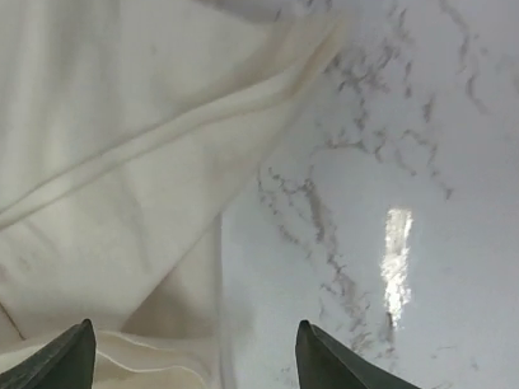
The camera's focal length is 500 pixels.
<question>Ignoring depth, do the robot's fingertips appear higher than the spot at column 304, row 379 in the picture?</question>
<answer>Yes.</answer>
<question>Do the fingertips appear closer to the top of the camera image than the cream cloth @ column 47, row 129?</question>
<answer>No.</answer>
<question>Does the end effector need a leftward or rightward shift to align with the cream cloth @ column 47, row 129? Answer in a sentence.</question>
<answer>The cream cloth @ column 47, row 129 is positioned to the gripper's left.</answer>
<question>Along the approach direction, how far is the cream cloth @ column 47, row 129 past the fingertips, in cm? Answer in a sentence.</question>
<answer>Along the gripper's pointing direction, the cream cloth @ column 47, row 129 lies ahead of the fingertips by 9.1 cm.</answer>
